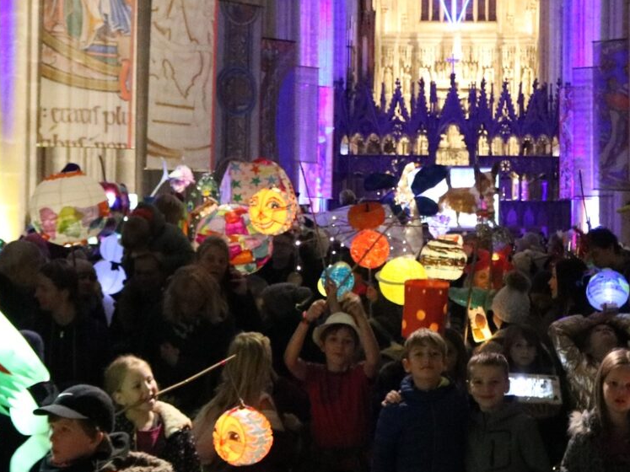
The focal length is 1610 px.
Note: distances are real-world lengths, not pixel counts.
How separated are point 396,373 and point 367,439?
393 millimetres

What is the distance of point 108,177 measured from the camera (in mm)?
18844

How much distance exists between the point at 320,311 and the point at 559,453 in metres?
1.37

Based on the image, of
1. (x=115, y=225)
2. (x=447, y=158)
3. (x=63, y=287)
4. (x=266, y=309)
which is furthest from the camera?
(x=447, y=158)

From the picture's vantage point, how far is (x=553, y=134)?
5164cm

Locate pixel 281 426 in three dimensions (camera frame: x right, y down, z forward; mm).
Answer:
(-139, 796, 6784)

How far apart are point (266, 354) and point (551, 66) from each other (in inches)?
2051

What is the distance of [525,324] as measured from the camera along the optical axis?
7442 millimetres

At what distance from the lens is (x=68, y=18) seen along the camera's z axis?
13967 millimetres

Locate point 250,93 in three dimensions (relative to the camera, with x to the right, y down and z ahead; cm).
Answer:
(-93, -206, 2344)

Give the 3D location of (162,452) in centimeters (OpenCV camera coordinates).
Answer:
(-56, 79, 600)

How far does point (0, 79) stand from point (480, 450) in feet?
35.2

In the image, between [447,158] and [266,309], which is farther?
[447,158]

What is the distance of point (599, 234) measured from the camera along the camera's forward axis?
10424 millimetres

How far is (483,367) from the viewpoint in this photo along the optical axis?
605 cm

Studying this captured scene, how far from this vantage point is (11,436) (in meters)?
6.13

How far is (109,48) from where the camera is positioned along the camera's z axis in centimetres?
1431

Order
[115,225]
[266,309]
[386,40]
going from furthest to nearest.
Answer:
1. [386,40]
2. [115,225]
3. [266,309]

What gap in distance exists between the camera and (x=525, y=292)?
889 centimetres

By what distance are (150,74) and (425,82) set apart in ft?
161

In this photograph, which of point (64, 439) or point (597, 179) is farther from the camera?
point (597, 179)

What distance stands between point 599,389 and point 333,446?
178cm

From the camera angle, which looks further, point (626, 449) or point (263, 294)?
point (263, 294)
